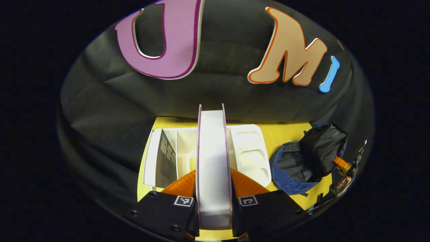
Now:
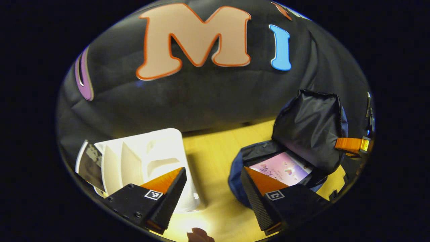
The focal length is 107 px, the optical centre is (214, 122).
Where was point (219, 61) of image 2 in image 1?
[295, 80]
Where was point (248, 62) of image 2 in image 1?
[308, 83]
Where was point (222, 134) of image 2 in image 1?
[264, 127]
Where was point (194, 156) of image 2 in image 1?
hidden
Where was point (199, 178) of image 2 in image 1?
hidden
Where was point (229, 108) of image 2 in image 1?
[281, 111]
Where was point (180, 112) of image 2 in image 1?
[249, 107]
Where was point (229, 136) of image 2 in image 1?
[269, 130]
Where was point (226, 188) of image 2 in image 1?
hidden
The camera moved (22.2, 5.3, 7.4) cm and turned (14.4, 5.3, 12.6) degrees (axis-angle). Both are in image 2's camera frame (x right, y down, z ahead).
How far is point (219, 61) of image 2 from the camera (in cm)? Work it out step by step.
Match in image 1: (295, 80)
Lens distortion: too large to triangulate
Estimated depth ≈ 27.6 cm
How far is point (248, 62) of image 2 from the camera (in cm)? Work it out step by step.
Match in image 1: (308, 83)
Lens distortion: too large to triangulate
Estimated depth ≈ 30.8 cm
